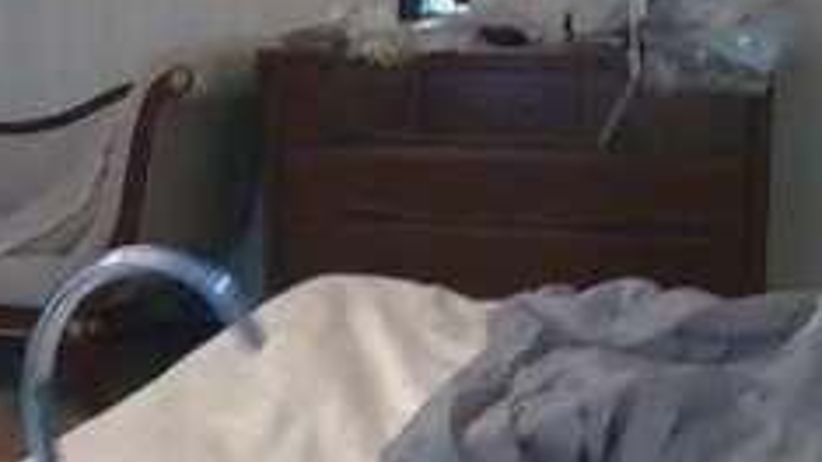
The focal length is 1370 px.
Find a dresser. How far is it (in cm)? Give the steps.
Pixel: (452, 169)
Edge pixels: (268, 165), (768, 176)
Size in pixels = sqrt((768 - 268)^2 + (176 - 165)^2) = 500 px
True size ≈ 113.2 cm
Depth = focal length * true size / size in pixels = 1370 * 113.2 / 500 = 310.2 cm
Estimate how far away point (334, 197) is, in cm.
324.0
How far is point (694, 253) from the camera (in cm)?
299.3
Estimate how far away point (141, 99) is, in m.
3.094
